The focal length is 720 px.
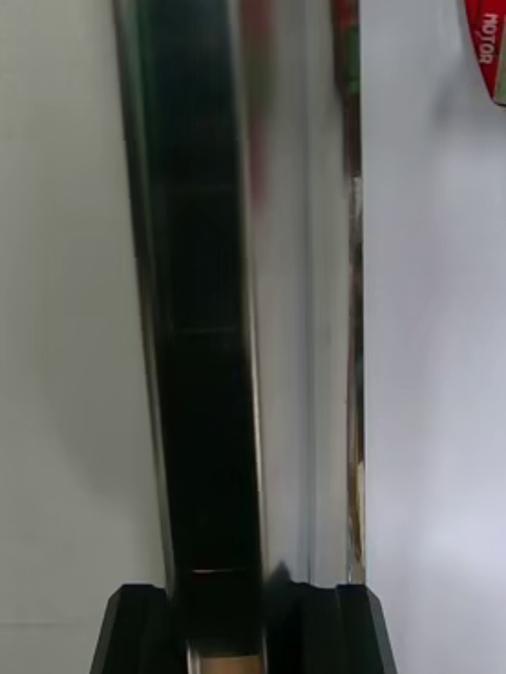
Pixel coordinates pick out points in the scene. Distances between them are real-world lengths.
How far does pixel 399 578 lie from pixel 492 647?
20 millimetres

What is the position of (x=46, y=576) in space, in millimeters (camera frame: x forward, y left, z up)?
(127, 35, -40)

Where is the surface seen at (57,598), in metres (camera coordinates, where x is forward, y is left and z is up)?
(0.129, 0.034, -0.045)

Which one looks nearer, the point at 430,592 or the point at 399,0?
the point at 399,0

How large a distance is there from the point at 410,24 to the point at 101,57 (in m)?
0.04

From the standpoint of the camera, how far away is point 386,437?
0.11m

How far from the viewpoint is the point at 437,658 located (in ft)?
0.41

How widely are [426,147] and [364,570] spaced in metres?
0.07

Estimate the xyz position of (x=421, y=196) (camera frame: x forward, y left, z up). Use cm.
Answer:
(9.4, -2.2, 1.9)

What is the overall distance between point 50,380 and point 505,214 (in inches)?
2.77

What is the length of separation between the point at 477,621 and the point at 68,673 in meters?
0.07

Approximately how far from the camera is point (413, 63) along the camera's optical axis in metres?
0.09

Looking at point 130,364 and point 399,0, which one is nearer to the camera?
point 399,0

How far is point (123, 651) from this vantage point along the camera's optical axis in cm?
8.9

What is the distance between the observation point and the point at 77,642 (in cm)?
13.3

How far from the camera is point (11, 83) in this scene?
0.09 metres

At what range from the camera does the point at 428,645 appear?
0.12 m

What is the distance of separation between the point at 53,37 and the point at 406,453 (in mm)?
77

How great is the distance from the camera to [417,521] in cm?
11.5

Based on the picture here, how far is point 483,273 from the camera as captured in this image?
98 mm
